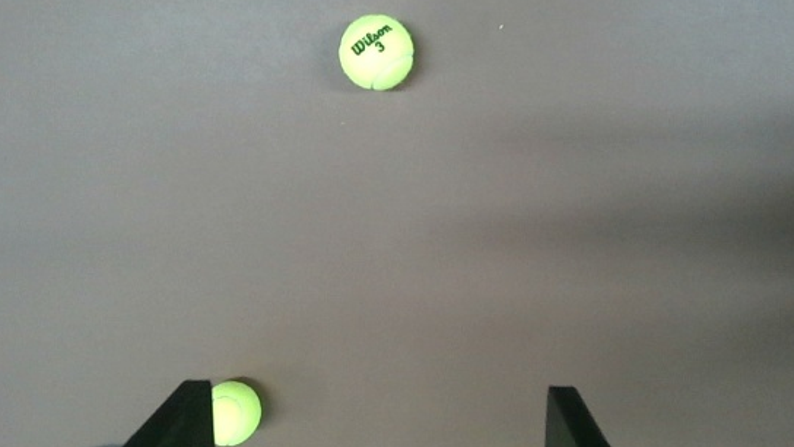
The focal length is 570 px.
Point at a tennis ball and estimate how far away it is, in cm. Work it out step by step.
Position in the image: (377, 50)
Edge pixels: (339, 52), (413, 52)
Size in pixels = 413 - 339 = 74 px
Physical size ≈ 6.7 cm
Distance = focal length × physical size / size in pixels = 570 × 6.7 / 74 = 51.6 cm
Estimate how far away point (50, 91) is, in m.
0.578
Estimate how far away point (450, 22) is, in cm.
55.3
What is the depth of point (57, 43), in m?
0.567
